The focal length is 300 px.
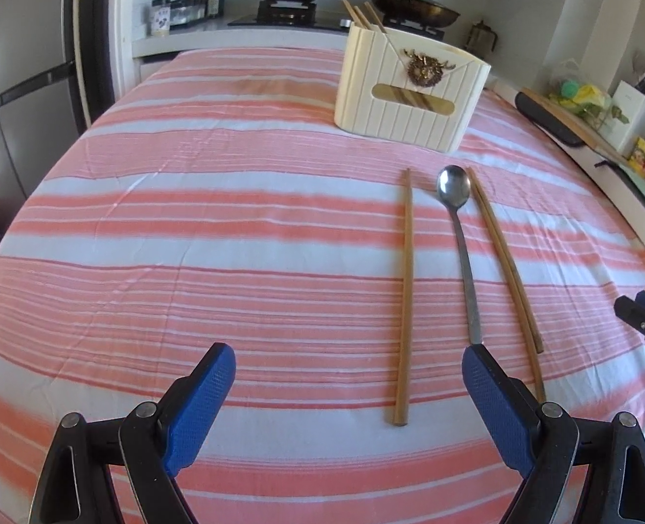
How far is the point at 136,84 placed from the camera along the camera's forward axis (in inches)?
23.64

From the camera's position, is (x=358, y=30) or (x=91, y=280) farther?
(x=358, y=30)

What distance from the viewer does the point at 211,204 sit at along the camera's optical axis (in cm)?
21.8

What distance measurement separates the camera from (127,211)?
0.202m

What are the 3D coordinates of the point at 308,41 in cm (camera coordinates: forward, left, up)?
(59.3, 4.6, 53.6)

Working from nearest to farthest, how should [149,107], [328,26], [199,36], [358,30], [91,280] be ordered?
[91,280] → [358,30] → [149,107] → [199,36] → [328,26]

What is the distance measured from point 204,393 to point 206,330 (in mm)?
72

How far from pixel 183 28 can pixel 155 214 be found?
80.7 cm

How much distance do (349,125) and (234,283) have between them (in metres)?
0.235

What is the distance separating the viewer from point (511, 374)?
15.3cm

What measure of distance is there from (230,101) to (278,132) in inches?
4.59

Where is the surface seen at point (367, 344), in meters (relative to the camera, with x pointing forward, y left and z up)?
(0.160, -0.024, -0.045)

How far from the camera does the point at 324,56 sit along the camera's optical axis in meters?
0.589

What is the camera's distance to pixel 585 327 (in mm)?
183

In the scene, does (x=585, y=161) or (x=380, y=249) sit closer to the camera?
(x=380, y=249)

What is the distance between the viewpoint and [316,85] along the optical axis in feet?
1.383

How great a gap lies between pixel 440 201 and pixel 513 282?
0.331 feet

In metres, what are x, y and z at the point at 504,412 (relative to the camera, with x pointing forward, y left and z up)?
(0.068, -0.052, -0.044)

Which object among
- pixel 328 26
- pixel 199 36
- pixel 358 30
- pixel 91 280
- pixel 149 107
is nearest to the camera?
pixel 91 280

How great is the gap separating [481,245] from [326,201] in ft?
0.439

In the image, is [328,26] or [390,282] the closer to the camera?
[390,282]

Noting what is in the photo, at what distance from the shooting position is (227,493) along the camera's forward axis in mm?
100

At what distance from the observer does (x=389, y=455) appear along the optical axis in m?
0.120
